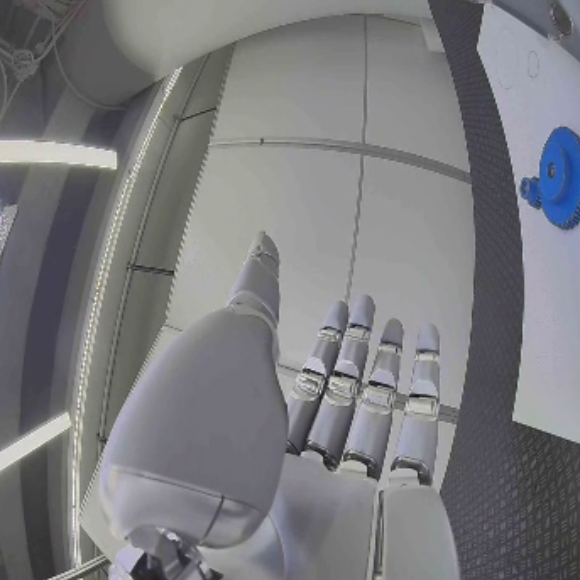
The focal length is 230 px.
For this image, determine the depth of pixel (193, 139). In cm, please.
It's roughly 189.8 cm from the lens.
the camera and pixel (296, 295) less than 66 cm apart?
Nope
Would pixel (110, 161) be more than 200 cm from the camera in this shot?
Nope
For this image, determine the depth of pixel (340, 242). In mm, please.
I'd say 908 mm.
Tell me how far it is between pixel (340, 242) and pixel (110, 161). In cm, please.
Roughly 148.3 cm.
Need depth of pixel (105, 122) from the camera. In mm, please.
1483 mm from the camera.
